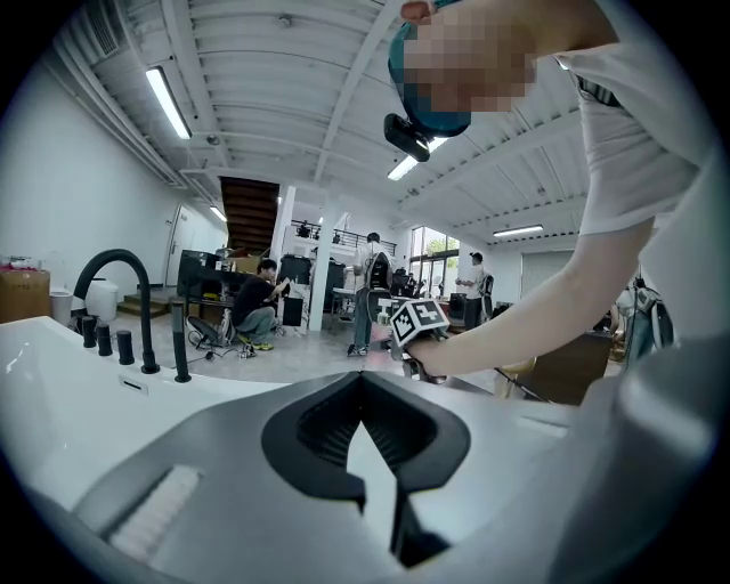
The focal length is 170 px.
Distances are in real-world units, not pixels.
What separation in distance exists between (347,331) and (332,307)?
549mm

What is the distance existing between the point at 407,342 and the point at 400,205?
382.4cm

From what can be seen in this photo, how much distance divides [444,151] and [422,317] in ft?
8.859

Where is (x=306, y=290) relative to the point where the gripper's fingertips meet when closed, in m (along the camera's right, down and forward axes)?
(-0.855, -0.038, 2.363)

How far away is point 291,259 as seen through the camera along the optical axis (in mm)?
2957

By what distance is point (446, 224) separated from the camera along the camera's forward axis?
4.086 metres

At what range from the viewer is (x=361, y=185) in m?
3.087

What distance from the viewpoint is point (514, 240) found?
13.698ft

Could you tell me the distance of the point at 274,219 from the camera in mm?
3539

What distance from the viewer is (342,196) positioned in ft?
10.699

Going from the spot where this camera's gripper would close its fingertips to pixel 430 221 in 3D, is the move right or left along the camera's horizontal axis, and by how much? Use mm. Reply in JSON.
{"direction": "right", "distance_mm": 1637}

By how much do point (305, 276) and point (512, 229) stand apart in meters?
4.581

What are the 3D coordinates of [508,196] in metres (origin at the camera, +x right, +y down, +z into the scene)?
(2.707, -1.737, 2.431)

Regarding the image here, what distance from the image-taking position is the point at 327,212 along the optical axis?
2.948 metres

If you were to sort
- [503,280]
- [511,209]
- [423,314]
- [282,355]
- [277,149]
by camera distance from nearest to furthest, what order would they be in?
[423,314] → [282,355] → [277,149] → [511,209] → [503,280]

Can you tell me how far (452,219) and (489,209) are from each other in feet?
3.291

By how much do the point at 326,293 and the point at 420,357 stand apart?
3043mm

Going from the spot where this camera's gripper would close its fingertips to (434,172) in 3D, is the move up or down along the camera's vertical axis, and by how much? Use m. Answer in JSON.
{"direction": "up", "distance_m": 1.959}

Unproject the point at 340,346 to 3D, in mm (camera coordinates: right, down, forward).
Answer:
(-329, 816, 2379)

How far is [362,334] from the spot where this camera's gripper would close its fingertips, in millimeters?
2078

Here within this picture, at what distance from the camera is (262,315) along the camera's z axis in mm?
1714

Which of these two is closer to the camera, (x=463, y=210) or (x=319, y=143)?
(x=319, y=143)

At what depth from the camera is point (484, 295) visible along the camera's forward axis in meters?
2.853

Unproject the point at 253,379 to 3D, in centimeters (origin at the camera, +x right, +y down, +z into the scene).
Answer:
(-91.5, 75.3, 119.9)

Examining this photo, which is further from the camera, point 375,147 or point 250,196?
point 250,196

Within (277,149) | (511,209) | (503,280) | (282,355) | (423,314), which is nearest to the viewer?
(423,314)
